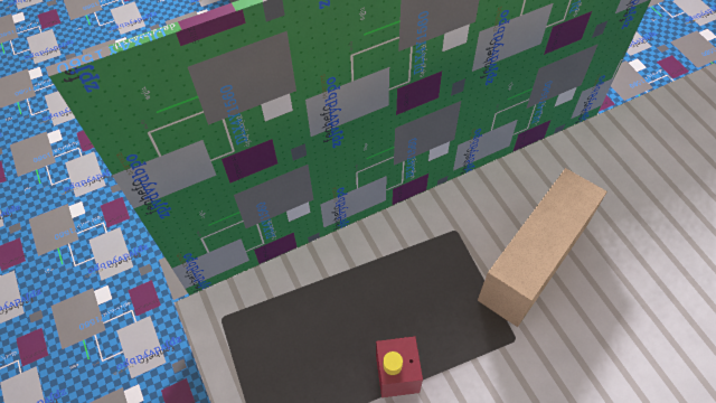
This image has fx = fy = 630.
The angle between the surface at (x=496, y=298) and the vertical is 0 degrees.
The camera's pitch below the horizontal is 59 degrees.
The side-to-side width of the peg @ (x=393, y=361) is 2.9 cm.
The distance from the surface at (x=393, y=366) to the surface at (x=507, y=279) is 22.7 cm.
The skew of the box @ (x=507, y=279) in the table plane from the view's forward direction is 40 degrees.
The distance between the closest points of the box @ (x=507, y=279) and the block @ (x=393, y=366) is 14.7 cm.
